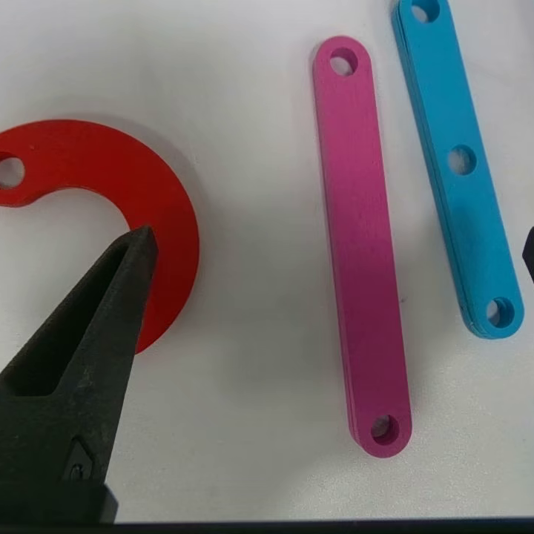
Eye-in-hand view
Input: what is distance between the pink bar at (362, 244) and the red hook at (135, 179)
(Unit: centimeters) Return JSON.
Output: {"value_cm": 7.0}
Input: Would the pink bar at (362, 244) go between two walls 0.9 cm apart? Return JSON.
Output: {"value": false}
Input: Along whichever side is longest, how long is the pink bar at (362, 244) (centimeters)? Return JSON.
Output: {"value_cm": 13.3}
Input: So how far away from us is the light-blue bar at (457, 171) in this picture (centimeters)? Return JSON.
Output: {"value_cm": 16.4}
